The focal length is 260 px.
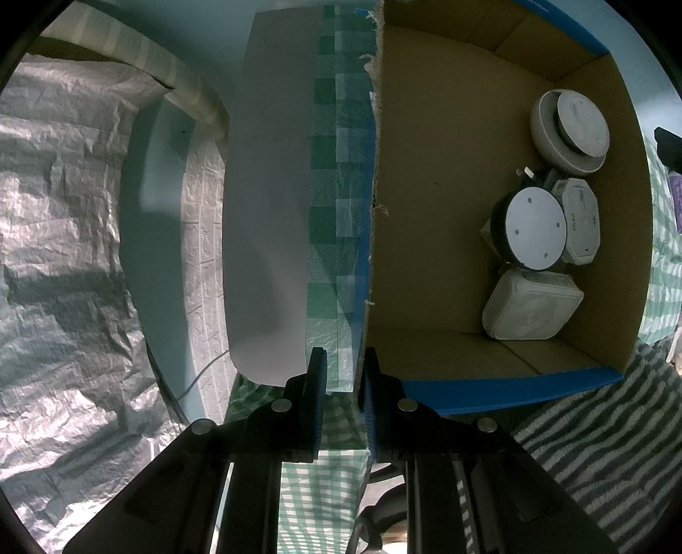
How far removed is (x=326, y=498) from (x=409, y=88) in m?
0.99

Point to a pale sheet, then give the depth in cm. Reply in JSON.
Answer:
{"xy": [268, 213], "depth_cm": 19.5}

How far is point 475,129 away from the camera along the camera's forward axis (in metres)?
0.17

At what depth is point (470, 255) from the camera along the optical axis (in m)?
0.19

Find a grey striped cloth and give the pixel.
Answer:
[596,426]

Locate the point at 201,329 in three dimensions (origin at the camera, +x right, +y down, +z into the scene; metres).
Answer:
(-0.328, 0.108, 0.576)

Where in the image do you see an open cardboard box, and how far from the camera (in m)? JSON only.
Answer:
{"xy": [426, 213], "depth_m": 0.187}

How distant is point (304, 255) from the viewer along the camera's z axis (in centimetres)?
20.0

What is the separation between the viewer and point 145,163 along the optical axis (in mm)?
326

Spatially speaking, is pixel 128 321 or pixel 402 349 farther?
pixel 128 321

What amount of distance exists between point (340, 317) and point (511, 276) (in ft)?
0.45

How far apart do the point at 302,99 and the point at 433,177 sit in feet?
0.41

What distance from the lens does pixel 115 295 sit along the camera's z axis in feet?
0.72

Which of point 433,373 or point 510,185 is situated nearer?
point 433,373

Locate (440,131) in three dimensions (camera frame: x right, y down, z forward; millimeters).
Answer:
(83, -123, 172)

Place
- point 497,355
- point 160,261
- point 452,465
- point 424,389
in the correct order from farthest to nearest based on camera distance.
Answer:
1. point 160,261
2. point 497,355
3. point 424,389
4. point 452,465

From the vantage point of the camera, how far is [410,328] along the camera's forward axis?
0.655 ft

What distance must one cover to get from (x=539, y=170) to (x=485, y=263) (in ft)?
0.34

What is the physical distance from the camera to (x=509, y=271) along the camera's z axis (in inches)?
6.43

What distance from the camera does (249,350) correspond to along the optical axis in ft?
0.71
